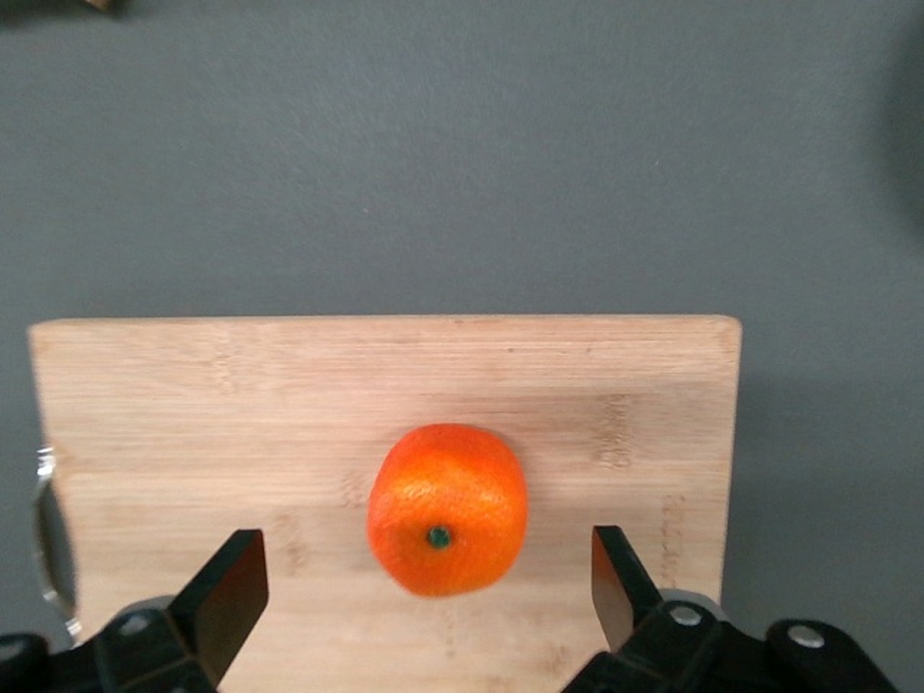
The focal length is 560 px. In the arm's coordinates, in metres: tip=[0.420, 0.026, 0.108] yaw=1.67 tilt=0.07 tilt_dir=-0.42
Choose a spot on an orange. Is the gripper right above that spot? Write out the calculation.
Orange: at (446, 508)
Going straight down, the gripper lands at: (443, 497)
Error right in the picture ≈ 0.002 m
Error up in the picture ≈ -0.004 m
Picture right, in the arm's axes = (cos(yaw), sin(yaw)) = (cos(1.67), sin(1.67)) = (-0.099, 0.995)
Picture up, in the arm's axes = (-sin(yaw), cos(yaw)) = (-0.995, -0.099)
Move = error right × picture right + error up × picture up = 0.002 × (-0.099, 0.995) + (-0.004) × (-0.995, -0.099) = (0.004, 0.002) m
Target = tip + move = (0.420, 0.026) + (0.004, 0.002) = (0.424, 0.028) m
Length of the move = √(0.004² + 0.002²) = 0.004 m
Lined up (within 0.02 m)? 0.004 < 0.02, so yes
